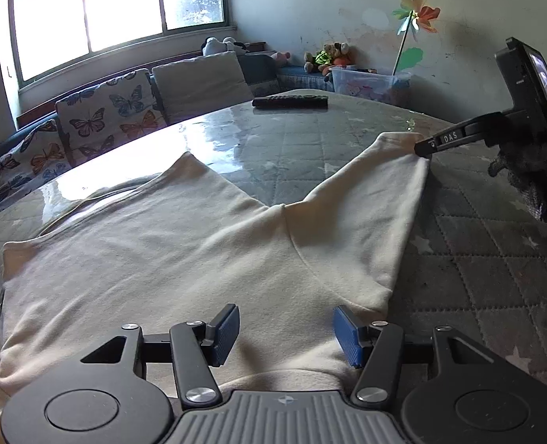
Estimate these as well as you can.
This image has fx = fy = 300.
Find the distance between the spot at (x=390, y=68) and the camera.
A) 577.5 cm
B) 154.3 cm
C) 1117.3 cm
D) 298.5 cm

B

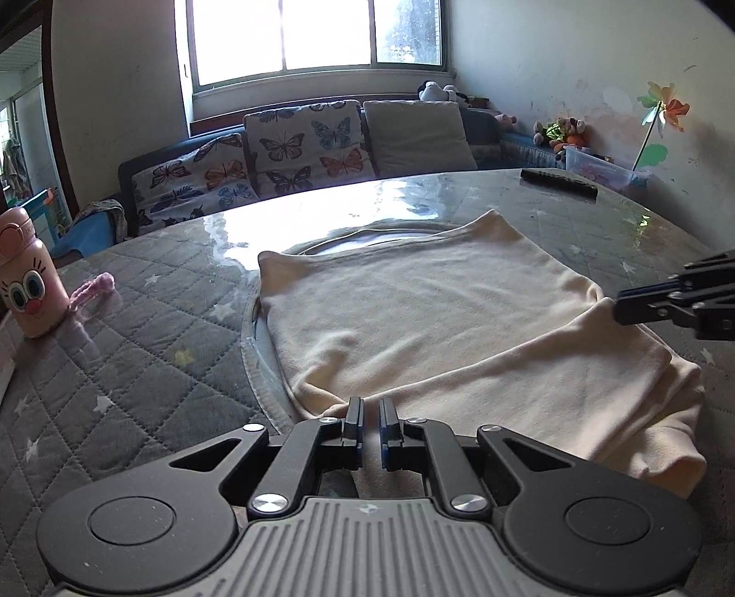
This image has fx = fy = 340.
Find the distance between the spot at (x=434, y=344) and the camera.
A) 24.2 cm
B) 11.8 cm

A

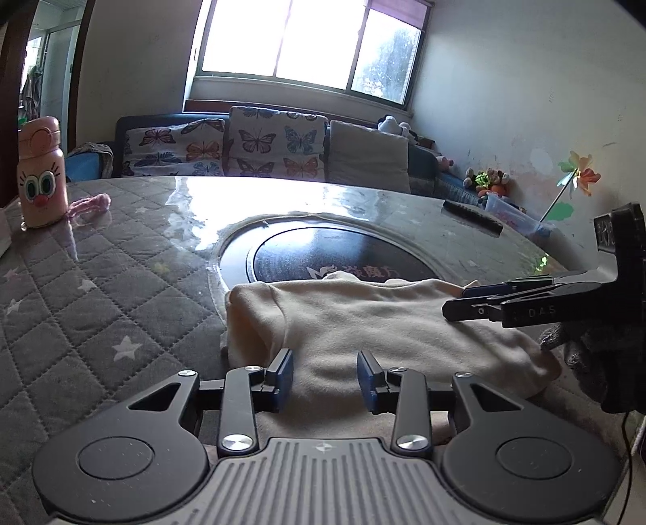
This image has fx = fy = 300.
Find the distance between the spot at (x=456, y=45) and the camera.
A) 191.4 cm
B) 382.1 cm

A

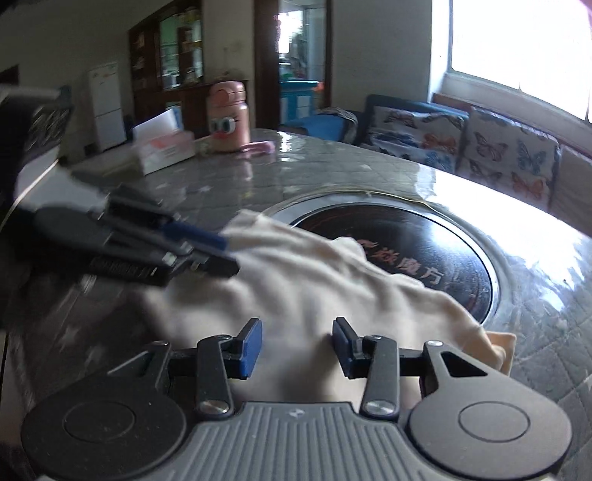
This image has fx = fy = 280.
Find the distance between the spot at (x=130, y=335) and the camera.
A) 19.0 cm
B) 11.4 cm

A

